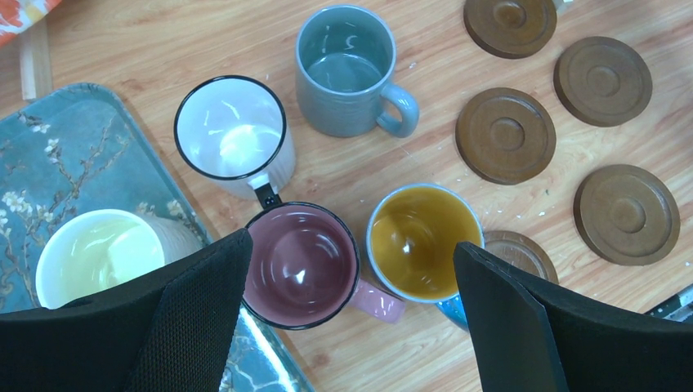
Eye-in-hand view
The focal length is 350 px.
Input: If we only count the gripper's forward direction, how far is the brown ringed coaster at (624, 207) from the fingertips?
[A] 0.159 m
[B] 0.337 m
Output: [A]
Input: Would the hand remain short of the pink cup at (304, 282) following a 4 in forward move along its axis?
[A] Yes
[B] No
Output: [B]
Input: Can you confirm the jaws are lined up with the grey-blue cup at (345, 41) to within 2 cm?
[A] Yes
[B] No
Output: [B]
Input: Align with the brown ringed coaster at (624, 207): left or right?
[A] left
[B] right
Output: [B]
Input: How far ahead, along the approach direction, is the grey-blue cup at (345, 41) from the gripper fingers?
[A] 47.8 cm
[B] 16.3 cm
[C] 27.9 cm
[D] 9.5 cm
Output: [C]
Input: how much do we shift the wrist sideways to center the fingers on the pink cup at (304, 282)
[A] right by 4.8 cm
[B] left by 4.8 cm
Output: [B]
